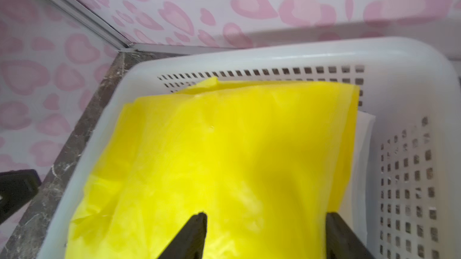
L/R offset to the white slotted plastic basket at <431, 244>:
Right 94 millimeters.
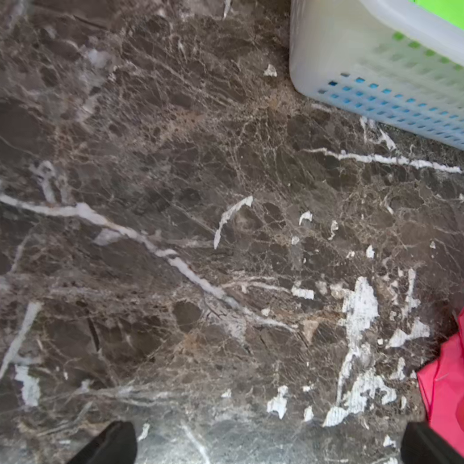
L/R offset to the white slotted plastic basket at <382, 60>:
Right 60 millimeters.
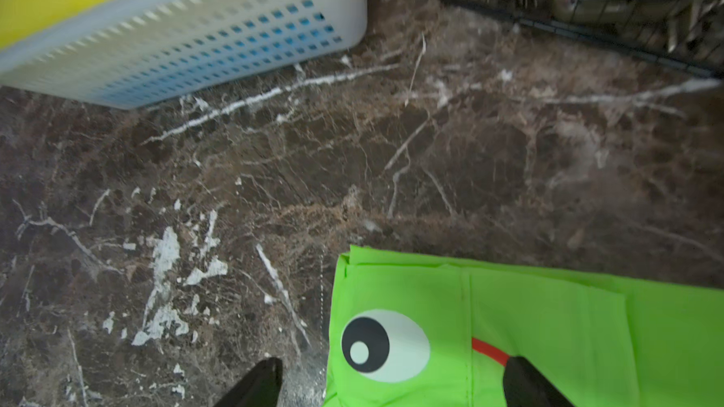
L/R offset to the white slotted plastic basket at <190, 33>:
Left 126 millimeters.
